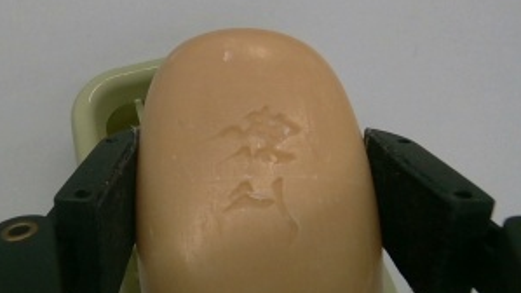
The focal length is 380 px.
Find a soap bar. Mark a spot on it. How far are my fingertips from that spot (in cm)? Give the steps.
Where the fingertips would meet: pixel (245, 159), depth ≈ 11.4 cm
Soap bar: pixel (257, 222), depth ≈ 7.2 cm
Forward = object depth − fingertip depth = 7.2 − 11.4 = -4.2 cm
Right of the fingertips ≈ -0.1 cm
Down from the fingertips ≈ 0.9 cm
Straight-line distance = √(forward² + right² + down²) = √((-4.2)² + (-0.1)² + 0.9²) = 4.3 cm
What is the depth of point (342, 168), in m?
0.08
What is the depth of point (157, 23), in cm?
19.8
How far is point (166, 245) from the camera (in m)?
0.07
